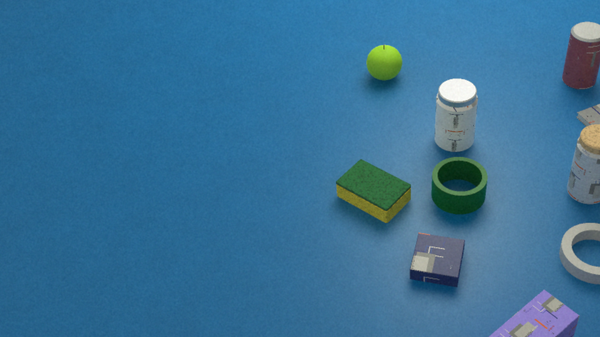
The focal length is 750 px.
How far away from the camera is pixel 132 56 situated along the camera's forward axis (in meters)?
1.730

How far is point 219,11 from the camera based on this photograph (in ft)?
6.013

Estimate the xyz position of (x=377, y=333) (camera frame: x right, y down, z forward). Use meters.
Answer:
(0.118, 0.252, 1.144)

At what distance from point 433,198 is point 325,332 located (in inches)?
12.81

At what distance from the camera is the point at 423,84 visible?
156.0 centimetres

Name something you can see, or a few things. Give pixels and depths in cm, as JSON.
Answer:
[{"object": "sponge", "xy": [374, 190], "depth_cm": 130.6}, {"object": "box", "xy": [437, 259], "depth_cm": 120.1}, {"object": "jar", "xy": [455, 115], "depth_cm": 134.0}]

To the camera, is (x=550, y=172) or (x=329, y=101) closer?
(x=550, y=172)

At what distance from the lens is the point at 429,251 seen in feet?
3.982

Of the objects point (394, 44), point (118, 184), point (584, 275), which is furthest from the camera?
point (394, 44)

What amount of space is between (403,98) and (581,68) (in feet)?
1.144

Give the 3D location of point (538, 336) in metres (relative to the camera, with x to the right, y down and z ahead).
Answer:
(0.328, 0.231, 1.028)

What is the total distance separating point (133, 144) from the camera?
4.959 ft

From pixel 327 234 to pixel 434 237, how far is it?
0.185m

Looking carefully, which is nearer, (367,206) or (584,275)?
(584,275)

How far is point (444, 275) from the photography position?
3.864 feet

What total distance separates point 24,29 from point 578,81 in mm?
1290

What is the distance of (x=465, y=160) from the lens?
132.4cm

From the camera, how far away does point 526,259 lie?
47.89 inches
